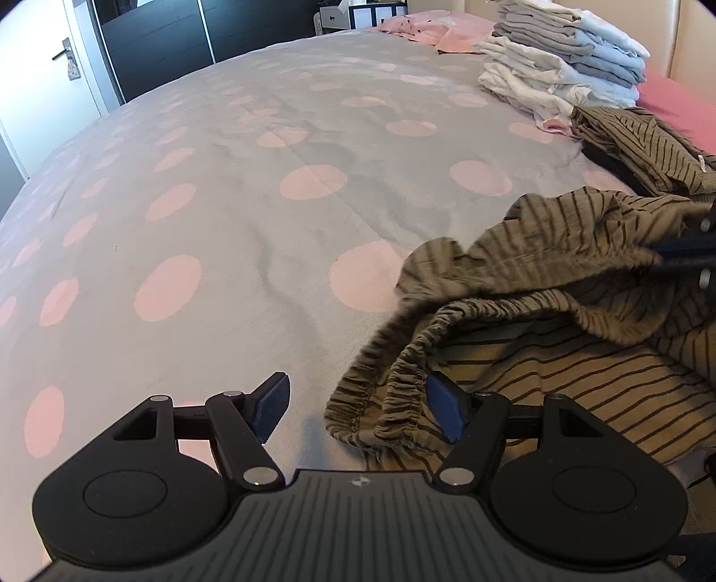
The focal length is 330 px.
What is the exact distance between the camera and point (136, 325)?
0.229m

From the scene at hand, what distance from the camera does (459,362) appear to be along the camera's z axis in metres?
0.158

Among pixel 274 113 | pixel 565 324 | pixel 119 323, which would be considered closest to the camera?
pixel 565 324

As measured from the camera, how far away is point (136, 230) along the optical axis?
31.1 cm

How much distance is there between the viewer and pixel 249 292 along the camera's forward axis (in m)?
0.238

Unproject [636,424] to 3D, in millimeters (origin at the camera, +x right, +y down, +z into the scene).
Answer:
(157, 71, 132)

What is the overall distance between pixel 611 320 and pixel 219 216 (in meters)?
0.333

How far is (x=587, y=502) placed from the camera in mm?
43

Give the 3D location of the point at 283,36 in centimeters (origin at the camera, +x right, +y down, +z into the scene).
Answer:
(-51.3, -176.2, 170.3)

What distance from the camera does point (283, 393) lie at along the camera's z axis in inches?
5.07

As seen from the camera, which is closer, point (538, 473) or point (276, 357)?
point (538, 473)

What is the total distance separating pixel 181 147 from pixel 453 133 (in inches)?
16.29

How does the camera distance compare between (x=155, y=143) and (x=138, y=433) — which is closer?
(x=138, y=433)

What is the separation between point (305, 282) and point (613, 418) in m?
0.221

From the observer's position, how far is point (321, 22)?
5.053 feet

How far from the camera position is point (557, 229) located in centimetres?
15.8

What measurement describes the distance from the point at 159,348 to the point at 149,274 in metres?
0.090
